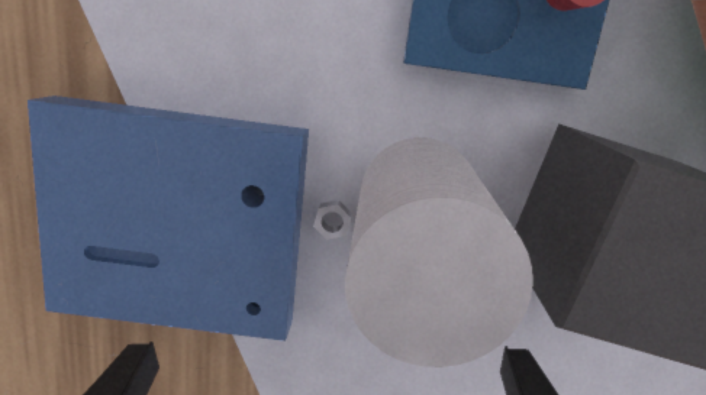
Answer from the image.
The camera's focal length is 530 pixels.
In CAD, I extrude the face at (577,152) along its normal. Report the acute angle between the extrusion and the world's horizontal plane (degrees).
0

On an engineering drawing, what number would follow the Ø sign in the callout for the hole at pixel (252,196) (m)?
0.008

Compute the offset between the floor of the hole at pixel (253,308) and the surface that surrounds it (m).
0.007

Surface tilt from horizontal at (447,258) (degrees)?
0

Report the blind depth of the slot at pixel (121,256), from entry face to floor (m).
0.004

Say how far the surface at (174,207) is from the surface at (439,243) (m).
0.110

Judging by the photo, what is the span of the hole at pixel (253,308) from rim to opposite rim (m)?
0.006

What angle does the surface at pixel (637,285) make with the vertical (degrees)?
90

